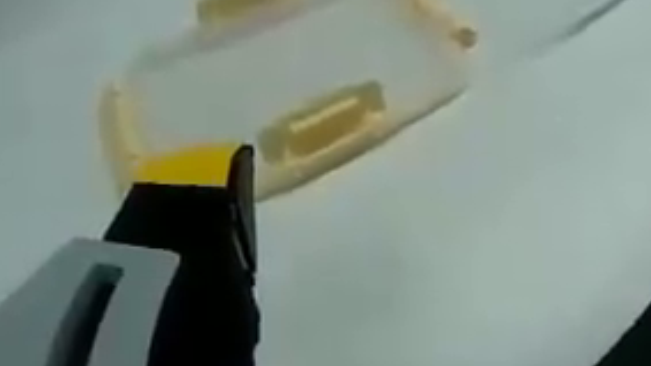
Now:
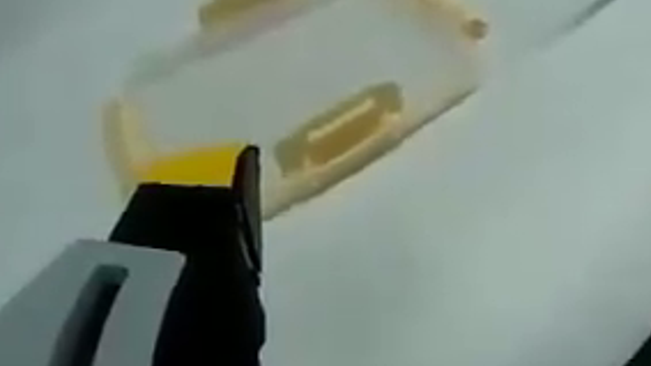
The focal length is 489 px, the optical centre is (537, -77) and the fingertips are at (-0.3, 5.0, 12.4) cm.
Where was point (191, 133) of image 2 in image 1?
[186, 128]
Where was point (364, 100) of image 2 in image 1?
[348, 96]
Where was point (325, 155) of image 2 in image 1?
[307, 147]
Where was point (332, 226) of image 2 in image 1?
[316, 219]
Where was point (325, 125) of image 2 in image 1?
[308, 117]
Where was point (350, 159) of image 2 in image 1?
[333, 153]
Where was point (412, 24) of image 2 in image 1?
[405, 29]
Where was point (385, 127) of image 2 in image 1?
[367, 126]
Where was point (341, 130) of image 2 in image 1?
[324, 123]
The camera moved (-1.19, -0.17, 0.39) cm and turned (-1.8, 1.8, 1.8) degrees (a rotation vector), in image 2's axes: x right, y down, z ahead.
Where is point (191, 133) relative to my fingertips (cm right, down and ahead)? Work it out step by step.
Match in image 1: (186, 128)
Lens distortion: too large to triangulate
Depth ≈ 16.5 cm
Right of the camera ≈ -15.7 cm
Down from the camera ≈ 9.5 cm
Offset = (right, down, depth) - fingertips = (-15.7, 9.5, 16.5) - (-0.3, 5.0, 12.4) = (-15.4, 4.5, 4.1) cm
Would closing now pinch that exact spot? no
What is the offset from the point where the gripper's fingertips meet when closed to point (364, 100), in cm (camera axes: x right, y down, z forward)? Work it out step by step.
Match in image 1: (348, 96)
Lens distortion: too large to triangulate
Depth ≈ 17.1 cm
Right of the camera ≈ -6.7 cm
Down from the camera ≈ 6.8 cm
Offset = (right, down, depth) - fingertips = (-6.7, 6.8, 17.1) - (-0.3, 5.0, 12.4) = (-6.4, 1.8, 4.7) cm
Would closing now pinch that exact spot? no
